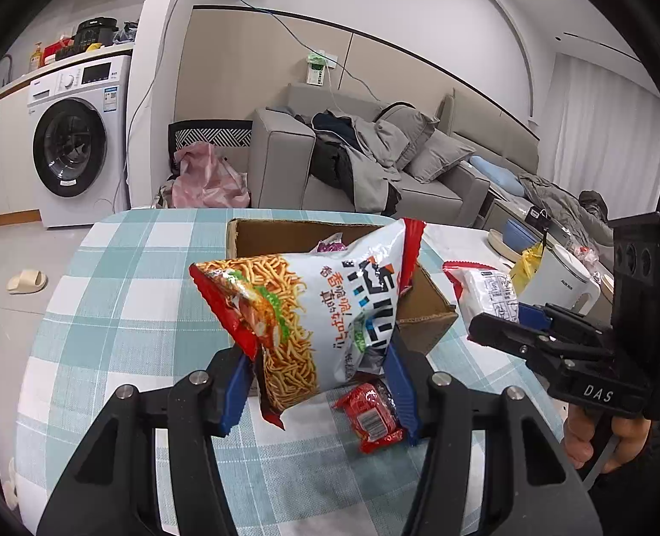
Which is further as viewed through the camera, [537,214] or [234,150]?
[234,150]

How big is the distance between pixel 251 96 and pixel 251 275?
169.1 centimetres

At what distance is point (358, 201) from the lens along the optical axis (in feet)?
3.57

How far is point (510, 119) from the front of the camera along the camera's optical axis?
1932 mm

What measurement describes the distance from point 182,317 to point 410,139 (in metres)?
1.42

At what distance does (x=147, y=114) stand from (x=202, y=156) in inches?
20.11

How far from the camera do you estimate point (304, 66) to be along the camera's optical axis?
1290 mm

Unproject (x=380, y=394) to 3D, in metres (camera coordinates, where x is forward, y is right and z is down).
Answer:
(0.227, 0.048, 0.120)

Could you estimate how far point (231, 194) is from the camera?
127.9cm

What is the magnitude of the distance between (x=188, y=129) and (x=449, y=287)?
161.5 centimetres

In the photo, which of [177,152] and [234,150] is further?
[234,150]

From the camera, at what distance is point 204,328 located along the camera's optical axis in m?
0.27

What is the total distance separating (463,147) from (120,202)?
1962 millimetres

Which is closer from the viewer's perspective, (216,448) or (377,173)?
(216,448)

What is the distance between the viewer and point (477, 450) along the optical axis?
20.9 cm

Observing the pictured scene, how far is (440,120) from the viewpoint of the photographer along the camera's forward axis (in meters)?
1.78

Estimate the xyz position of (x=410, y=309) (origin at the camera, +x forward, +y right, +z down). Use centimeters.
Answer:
(29.0, 9.2, 4.8)

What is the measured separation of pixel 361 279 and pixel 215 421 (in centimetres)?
7.3

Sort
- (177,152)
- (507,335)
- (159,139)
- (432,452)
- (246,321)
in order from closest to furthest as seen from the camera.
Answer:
(432,452) → (246,321) → (507,335) → (159,139) → (177,152)

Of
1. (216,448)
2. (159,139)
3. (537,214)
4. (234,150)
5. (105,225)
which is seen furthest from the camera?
(234,150)

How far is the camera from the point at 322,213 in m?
0.56

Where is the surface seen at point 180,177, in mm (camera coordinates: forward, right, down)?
(1261, -845, -507)

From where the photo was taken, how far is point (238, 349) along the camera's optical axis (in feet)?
0.32
